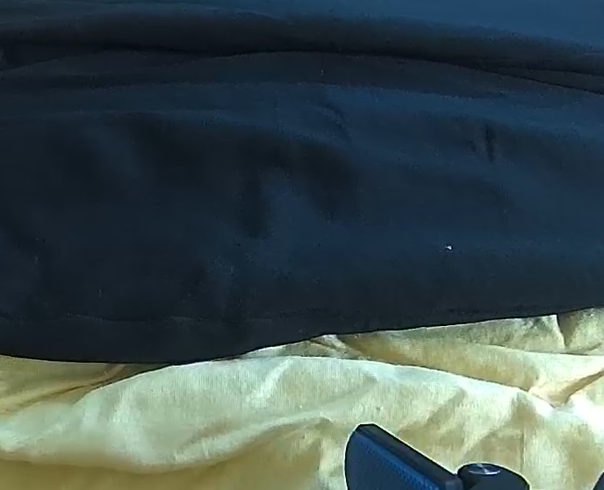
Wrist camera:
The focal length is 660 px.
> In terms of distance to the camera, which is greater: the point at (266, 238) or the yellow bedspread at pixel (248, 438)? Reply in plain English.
In terms of distance to the camera, between the point at (266, 238) and the yellow bedspread at pixel (248, 438) the larger belongs to the point at (266, 238).
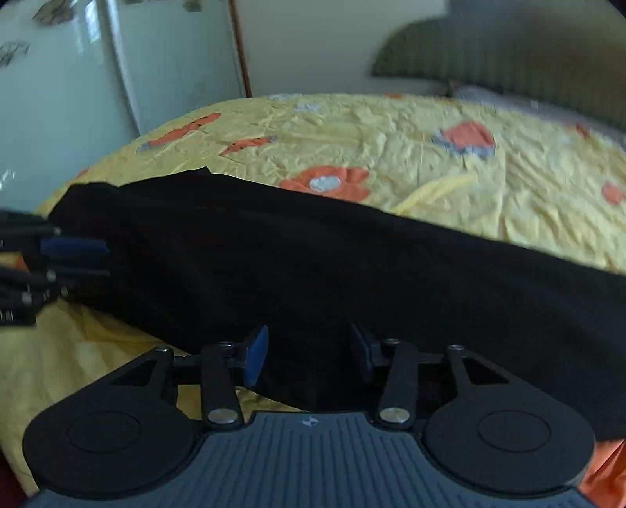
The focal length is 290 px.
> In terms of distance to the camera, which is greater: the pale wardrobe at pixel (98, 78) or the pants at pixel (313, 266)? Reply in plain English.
In terms of distance to the camera, between the pale wardrobe at pixel (98, 78) and the pants at pixel (313, 266) the larger belongs to the pale wardrobe.
